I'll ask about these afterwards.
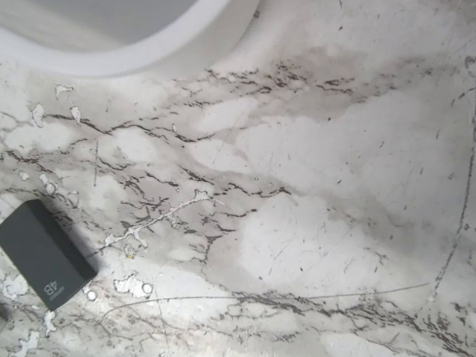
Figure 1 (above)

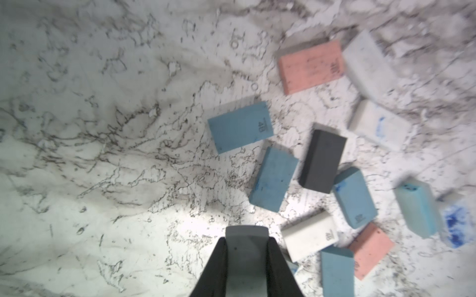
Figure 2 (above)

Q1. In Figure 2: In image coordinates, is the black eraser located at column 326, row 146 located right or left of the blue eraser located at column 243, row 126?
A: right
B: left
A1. A

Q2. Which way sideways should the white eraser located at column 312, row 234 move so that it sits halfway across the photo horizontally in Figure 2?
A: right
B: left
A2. B

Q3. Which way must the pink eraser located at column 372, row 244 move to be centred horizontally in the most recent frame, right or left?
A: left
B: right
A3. A

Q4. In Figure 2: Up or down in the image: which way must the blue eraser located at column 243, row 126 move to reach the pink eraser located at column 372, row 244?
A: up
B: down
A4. B

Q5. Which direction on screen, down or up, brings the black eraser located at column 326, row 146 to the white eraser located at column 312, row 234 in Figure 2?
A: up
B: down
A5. B

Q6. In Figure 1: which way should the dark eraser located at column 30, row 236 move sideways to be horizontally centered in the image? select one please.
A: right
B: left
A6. A

